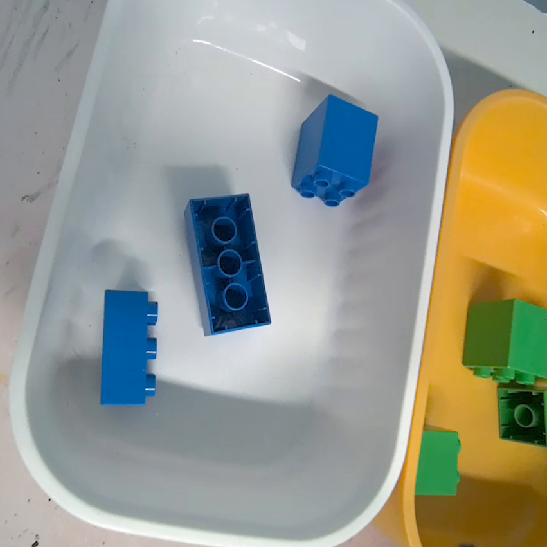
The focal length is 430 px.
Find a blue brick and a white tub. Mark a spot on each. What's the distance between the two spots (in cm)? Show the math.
Blue brick: at (222, 237), depth ≈ 22.3 cm
White tub: at (260, 451), depth ≈ 23.4 cm
Offset across the image ≈ 10.8 cm
Depth offset = 23.4 - 22.3 = 1.1 cm
Total distance = √(offset across the image² + depth offset²) = √(10.8² + 1.1²) = 10.9 cm
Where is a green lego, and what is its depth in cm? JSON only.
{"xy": [440, 443], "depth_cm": 23.0}
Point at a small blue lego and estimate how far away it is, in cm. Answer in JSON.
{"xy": [333, 162], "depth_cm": 22.5}
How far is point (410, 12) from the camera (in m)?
0.21
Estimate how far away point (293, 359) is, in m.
0.24
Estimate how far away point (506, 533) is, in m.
0.27
